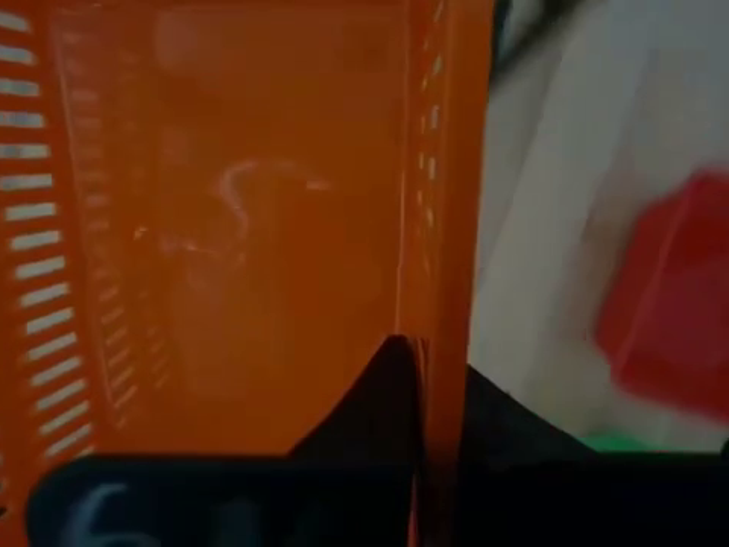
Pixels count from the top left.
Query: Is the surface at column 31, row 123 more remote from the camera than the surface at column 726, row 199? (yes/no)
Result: no
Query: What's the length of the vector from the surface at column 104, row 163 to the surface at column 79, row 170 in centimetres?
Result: A straight line from the surface at column 104, row 163 to the surface at column 79, row 170 would be 0.9 cm long.
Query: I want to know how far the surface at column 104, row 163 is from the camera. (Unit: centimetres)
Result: From the look of it, the surface at column 104, row 163 is 17.1 cm from the camera.
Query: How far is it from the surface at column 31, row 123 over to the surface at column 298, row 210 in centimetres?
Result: As the crow flies, the surface at column 31, row 123 to the surface at column 298, row 210 is 9.1 cm.
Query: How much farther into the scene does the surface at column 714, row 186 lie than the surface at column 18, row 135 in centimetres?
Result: The range offset of the surface at column 714, row 186 beyond the surface at column 18, row 135 is 13.6 cm.
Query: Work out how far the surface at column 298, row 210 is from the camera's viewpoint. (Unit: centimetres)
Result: Relative to the camera, the surface at column 298, row 210 sits at a depth of 16.3 cm.
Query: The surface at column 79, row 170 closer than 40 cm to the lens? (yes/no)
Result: yes
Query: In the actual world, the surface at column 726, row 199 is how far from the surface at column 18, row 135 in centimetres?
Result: The estimated distance from the surface at column 18, row 135 to the surface at column 726, row 199 is 35.8 cm.
